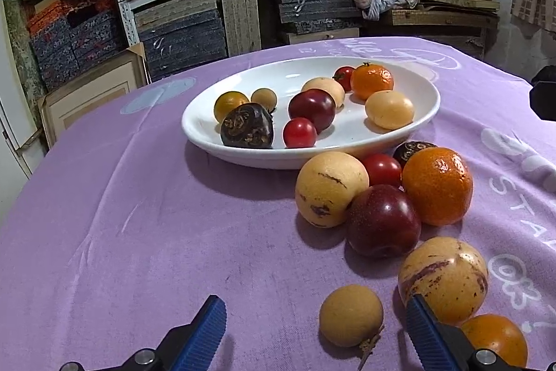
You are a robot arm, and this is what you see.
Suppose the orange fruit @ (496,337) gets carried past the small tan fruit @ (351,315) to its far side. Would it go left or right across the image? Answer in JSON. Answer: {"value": "left"}
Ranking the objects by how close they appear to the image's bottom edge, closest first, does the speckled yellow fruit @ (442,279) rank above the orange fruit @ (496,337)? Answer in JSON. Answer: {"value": "no"}
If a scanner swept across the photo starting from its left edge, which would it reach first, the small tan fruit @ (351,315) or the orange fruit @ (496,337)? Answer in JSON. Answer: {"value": "the small tan fruit"}
